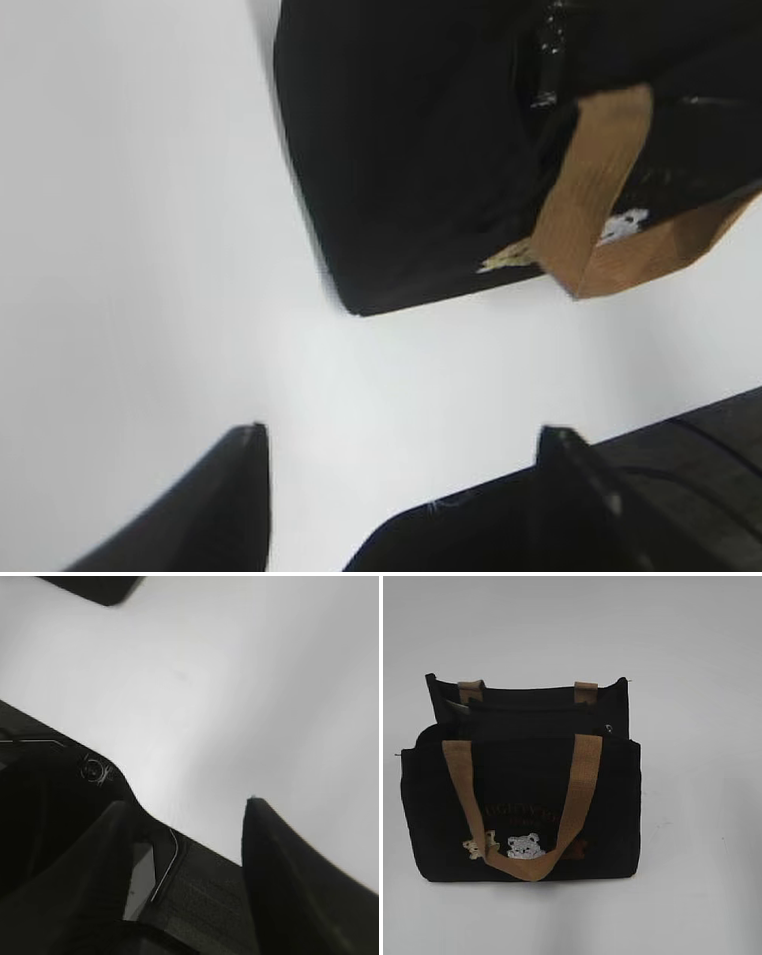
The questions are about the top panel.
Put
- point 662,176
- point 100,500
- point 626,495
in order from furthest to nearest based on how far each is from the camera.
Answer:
point 100,500 → point 662,176 → point 626,495

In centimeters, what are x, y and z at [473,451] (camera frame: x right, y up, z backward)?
(4.8, -8.6, -38.1)

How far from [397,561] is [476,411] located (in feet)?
0.28

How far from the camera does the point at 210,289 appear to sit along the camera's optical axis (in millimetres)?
377

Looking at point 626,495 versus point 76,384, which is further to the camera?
point 76,384

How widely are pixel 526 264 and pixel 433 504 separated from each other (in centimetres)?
13.6

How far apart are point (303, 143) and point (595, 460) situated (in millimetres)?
285

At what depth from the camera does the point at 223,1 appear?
0.40 metres

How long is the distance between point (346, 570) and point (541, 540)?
283mm

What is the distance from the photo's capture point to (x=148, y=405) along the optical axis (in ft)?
1.20

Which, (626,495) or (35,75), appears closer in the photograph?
(626,495)

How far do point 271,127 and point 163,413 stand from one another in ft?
0.52

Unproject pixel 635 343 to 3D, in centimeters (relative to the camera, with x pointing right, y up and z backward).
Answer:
(13.9, -3.2, -39.9)

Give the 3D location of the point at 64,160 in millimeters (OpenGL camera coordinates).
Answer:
(-161, 64, -378)

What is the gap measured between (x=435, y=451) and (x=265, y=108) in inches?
7.97

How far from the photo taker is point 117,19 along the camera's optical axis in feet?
1.28

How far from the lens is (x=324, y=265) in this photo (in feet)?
1.27

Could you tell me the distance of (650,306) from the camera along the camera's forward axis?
403 millimetres

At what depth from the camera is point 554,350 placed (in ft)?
1.29

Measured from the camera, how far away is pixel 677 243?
0.34 m

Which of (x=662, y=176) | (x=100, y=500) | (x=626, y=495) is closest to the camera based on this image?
(x=626, y=495)

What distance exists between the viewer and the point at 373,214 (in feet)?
0.98

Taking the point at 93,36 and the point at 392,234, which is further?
the point at 93,36
